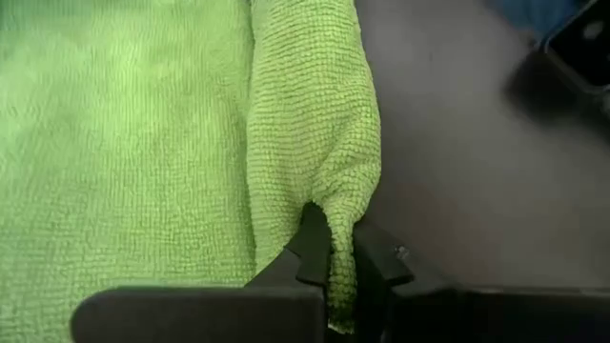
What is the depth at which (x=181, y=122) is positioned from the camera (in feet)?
0.441

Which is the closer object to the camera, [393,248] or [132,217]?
[393,248]

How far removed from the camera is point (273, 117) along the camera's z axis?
117mm

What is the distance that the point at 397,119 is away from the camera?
147 mm

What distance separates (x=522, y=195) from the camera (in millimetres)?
139

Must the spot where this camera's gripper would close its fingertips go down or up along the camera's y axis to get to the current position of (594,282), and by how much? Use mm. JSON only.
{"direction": "down", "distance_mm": 25}

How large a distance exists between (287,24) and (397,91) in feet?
0.212

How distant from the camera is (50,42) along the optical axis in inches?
5.51

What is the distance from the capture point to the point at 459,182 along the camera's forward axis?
0.137 meters

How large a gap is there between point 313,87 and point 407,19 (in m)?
0.103

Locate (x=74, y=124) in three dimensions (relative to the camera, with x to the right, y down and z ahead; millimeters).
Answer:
(-97, -21, 127)

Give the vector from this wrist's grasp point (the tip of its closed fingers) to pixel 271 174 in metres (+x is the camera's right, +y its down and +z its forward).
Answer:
(-0.023, -0.019, 0.003)

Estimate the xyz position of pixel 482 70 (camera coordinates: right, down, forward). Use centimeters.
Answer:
(9.7, -5.7, 17.0)

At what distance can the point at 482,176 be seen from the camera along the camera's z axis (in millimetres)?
140

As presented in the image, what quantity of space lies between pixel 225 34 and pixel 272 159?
0.082 metres

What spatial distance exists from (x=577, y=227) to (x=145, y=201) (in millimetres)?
184

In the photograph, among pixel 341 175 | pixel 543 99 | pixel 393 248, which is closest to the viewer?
pixel 393 248

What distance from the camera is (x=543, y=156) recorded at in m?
0.150

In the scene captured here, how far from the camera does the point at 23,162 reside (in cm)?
11.7

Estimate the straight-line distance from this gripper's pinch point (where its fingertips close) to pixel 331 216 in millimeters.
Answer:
17

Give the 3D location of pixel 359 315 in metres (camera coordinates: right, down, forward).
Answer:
(0.014, 0.037, 0.081)

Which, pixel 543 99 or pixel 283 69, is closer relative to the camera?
pixel 283 69

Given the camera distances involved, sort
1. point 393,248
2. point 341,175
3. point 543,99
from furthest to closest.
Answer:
point 543,99, point 341,175, point 393,248

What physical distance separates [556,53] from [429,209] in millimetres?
131

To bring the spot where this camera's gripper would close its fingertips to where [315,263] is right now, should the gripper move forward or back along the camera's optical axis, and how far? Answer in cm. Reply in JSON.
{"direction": "back", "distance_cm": 4.3}

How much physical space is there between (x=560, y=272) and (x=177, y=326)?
15.1 centimetres

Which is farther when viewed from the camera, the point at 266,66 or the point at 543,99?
the point at 543,99
